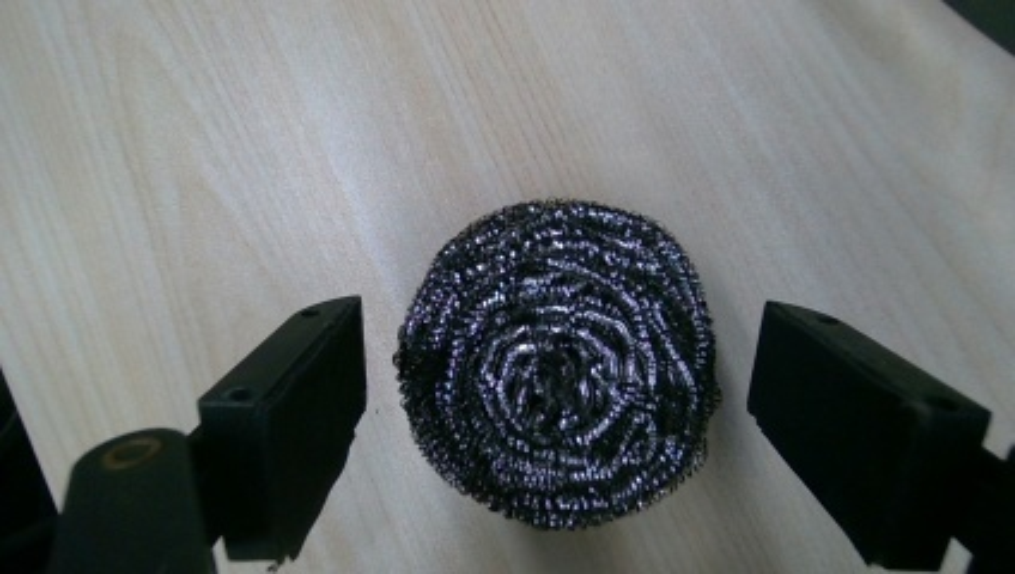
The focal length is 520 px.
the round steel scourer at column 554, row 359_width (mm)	54
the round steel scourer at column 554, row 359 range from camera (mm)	84
